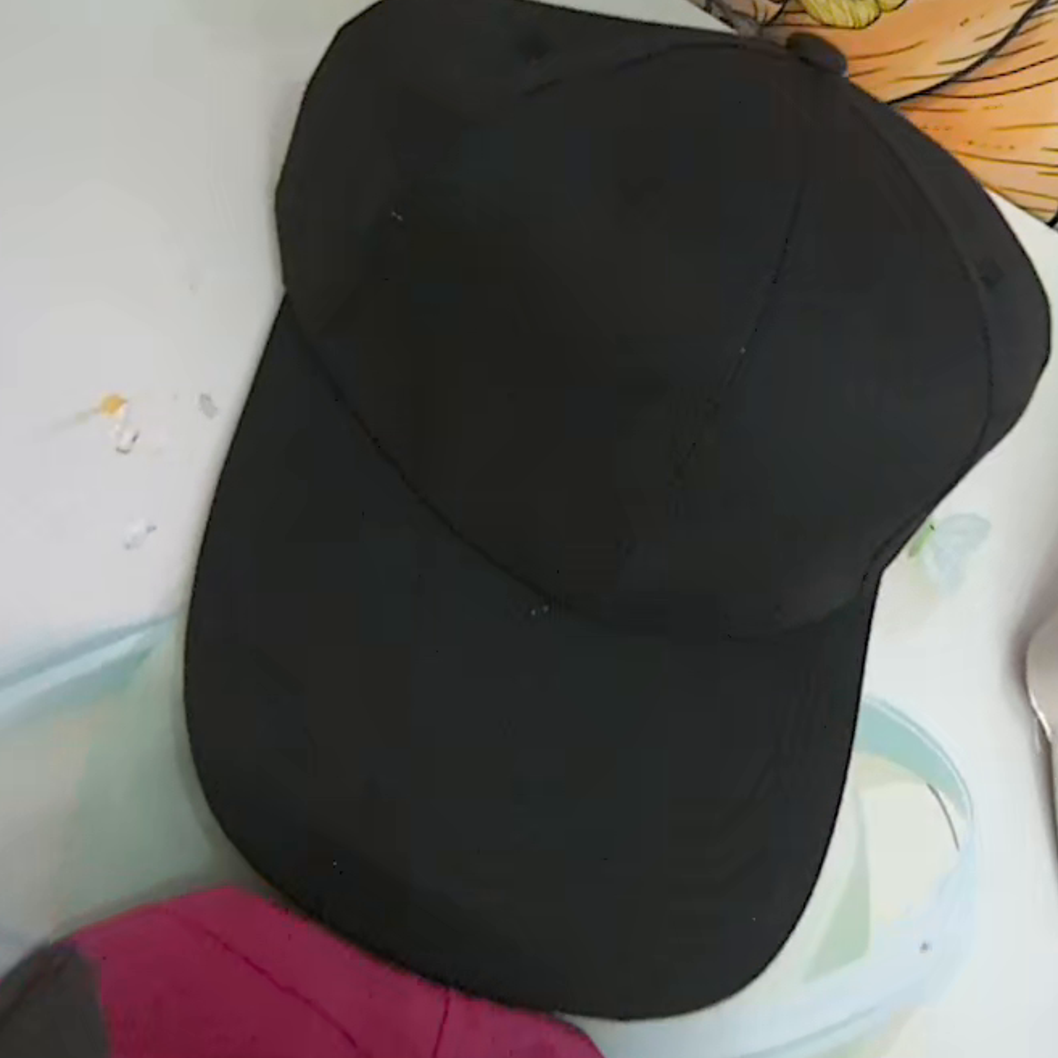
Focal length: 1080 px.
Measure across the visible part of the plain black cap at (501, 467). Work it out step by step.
True span ≈ 17.6 cm
Opposite edges: (261, 361), (868, 629)
Span in the image = √((868 - 261)² + (629 - 361)²) = 664 px
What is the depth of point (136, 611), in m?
0.241
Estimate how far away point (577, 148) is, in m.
0.233
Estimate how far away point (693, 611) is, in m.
0.264
